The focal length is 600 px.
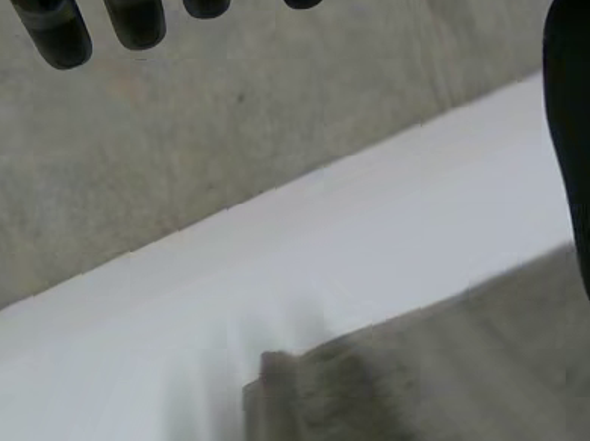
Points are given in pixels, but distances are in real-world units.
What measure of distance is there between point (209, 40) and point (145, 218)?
0.628 ft

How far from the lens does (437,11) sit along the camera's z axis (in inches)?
24.47

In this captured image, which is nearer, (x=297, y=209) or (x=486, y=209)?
(x=486, y=209)

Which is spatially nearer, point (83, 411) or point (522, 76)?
point (83, 411)

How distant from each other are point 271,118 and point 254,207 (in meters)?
0.096

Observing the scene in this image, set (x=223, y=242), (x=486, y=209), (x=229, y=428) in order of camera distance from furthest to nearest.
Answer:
(x=223, y=242), (x=486, y=209), (x=229, y=428)

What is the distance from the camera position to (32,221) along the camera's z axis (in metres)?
0.603

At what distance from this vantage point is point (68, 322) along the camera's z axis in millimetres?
502

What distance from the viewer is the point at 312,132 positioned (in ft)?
2.070

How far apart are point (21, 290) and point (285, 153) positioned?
30.5 cm

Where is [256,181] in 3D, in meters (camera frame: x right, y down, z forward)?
(-0.040, -0.041, 0.633)

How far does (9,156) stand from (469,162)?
42.9 cm

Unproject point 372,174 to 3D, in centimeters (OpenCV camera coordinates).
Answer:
(7.2, -4.2, 54.6)

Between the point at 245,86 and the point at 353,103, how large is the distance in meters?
0.114

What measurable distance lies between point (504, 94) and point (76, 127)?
0.440 metres

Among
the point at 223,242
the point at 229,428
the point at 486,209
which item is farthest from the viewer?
the point at 223,242

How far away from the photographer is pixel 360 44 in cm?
61.6

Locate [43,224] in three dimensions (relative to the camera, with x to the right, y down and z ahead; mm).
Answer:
(-251, 4, 605)

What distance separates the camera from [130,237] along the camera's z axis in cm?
62.4

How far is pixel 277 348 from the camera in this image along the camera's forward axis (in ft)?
1.077

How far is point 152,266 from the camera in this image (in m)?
0.552

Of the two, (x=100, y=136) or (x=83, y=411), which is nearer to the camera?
(x=83, y=411)

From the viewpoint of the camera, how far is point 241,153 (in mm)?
623
